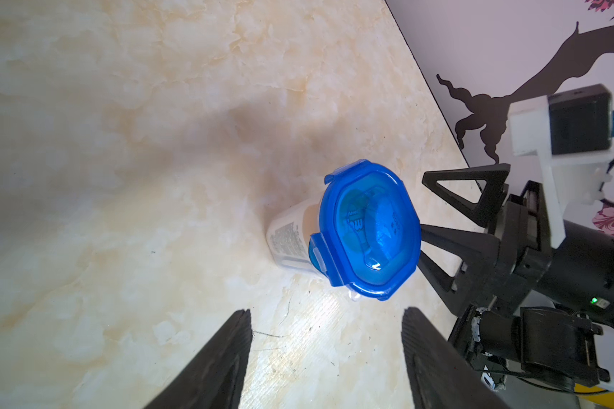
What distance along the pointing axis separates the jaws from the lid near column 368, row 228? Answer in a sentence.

In the gripper's forward direction, the gap from the tips to the lid near column 368, row 228 measures 7.3 centimetres.

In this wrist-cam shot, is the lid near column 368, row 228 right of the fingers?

yes

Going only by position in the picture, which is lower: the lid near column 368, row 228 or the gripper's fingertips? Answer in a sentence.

The gripper's fingertips are lower in the picture.

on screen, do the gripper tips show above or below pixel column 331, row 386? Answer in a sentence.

In the picture, the gripper tips are above pixel column 331, row 386.

